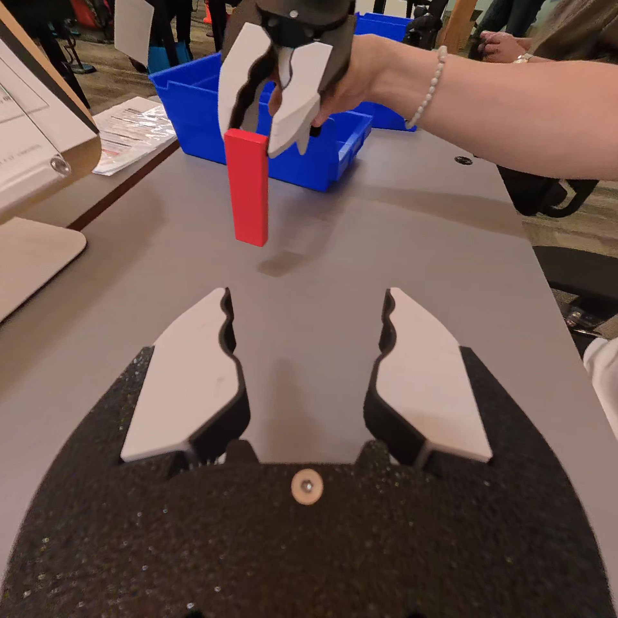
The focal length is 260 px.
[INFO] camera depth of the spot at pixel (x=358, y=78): 251 mm.
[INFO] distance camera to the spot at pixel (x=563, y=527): 47 mm.
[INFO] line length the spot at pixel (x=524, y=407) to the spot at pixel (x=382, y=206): 309 mm.
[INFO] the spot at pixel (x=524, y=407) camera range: 230 mm.
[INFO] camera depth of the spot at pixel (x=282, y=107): 188 mm.
